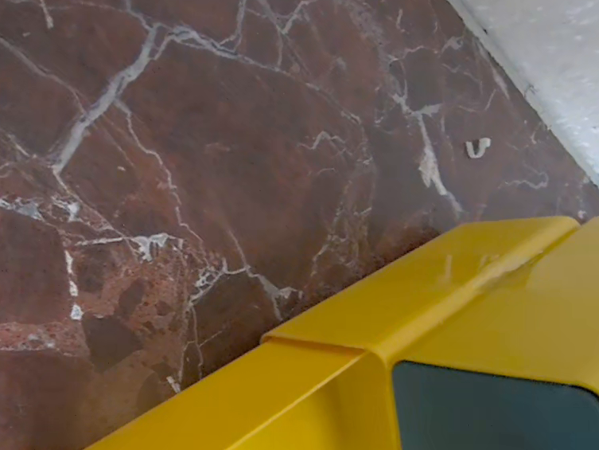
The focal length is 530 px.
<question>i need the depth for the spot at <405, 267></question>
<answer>13.6 inches</answer>
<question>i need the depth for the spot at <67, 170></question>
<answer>8.3 inches</answer>
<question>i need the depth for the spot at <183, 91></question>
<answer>10.2 inches</answer>
